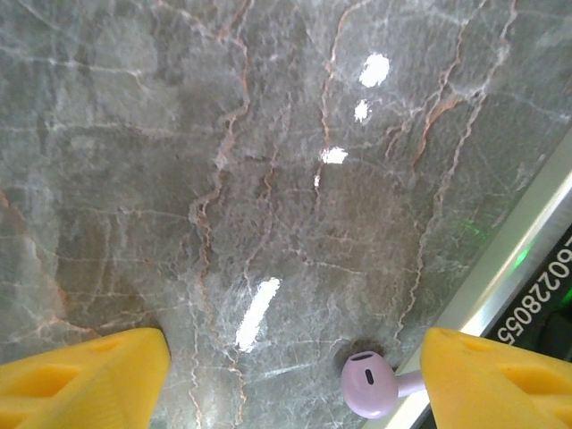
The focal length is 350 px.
From the camera, how far is the lilac earbud at x=369, y=385?
approximately 9.5 centimeters
What is the depth value of point x=429, y=97?
approximately 7.4 centimeters
Which has more distance from the camera: point x=341, y=256 or point x=491, y=394?
point x=341, y=256
Please identify which of point x=506, y=262 and point x=41, y=256 is nearest the camera.
point x=41, y=256
How much distance separates the camera from point x=546, y=153?
approximately 8.4 centimeters
